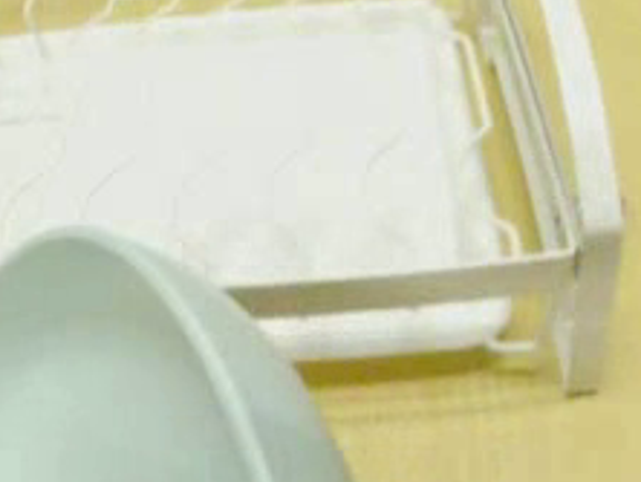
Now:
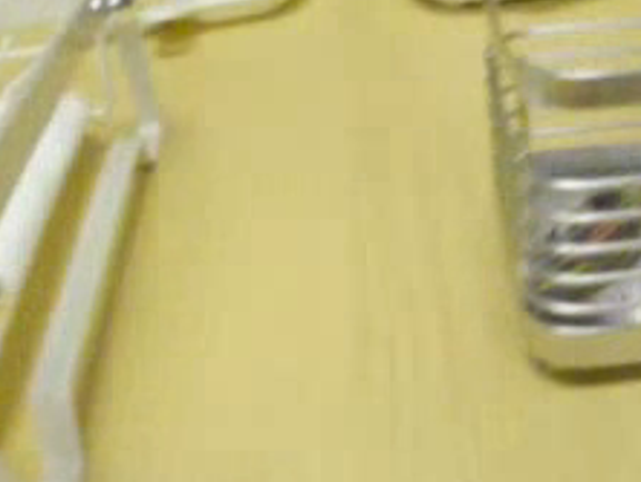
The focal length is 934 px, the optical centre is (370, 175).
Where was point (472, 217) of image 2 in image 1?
out of view
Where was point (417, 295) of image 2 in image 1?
out of view
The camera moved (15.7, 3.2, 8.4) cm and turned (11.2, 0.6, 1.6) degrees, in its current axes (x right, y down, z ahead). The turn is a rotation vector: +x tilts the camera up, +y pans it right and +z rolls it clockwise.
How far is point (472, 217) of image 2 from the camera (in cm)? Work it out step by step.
Same point in image 1: out of view, so can't triangulate
Depth ≈ 32.5 cm
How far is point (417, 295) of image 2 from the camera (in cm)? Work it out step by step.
Same point in image 1: out of view, so can't triangulate
Depth ≈ 29.0 cm
